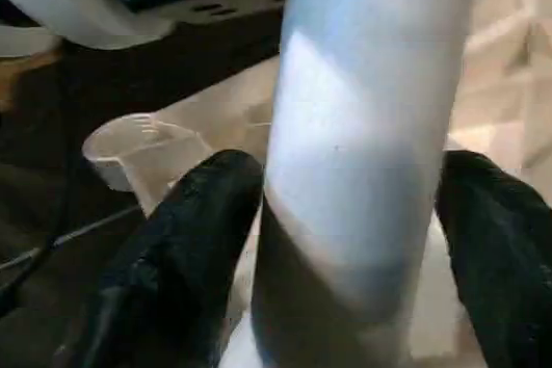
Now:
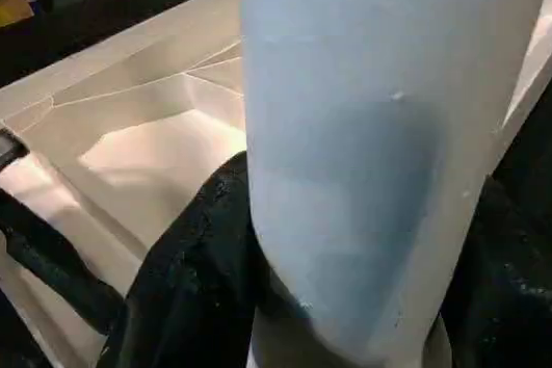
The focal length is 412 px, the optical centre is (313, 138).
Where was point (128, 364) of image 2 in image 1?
on the gripper
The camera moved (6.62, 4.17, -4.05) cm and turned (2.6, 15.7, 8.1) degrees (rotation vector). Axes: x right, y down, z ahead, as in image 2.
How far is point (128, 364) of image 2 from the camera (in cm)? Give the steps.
Match in image 1: it moves with the camera, so can't triangulate
Estimated depth ≈ 5.1 cm
